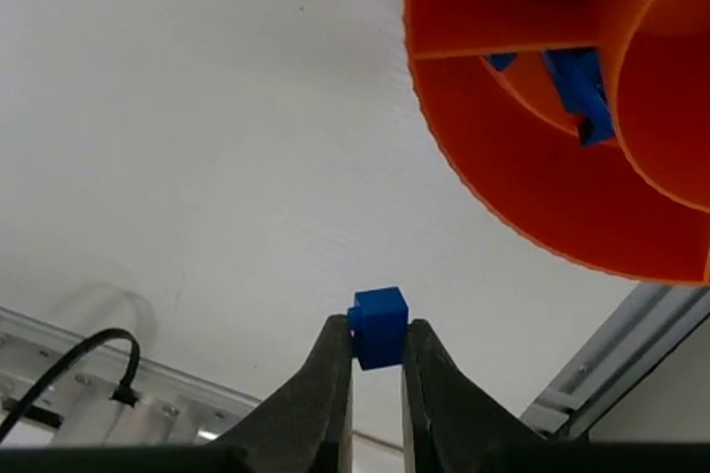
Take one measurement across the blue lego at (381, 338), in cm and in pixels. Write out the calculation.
Actual size ≈ 1.7 cm
Edges: (374, 290), (386, 366)
Size in pixels = sqrt((386 - 374)^2 + (366 - 290)^2) = 77 px
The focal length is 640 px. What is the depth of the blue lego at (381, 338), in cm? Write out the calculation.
Depth = focal length * actual size / size in pixels = 640 * 1.7 / 77 = 14.1 cm
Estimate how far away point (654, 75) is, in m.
0.171
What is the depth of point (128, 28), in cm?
26.0
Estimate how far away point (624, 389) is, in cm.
38.0
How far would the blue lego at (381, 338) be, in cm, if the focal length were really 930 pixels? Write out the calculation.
Depth = focal length * actual size / size in pixels = 930 * 1.7 / 77 = 20.5 cm
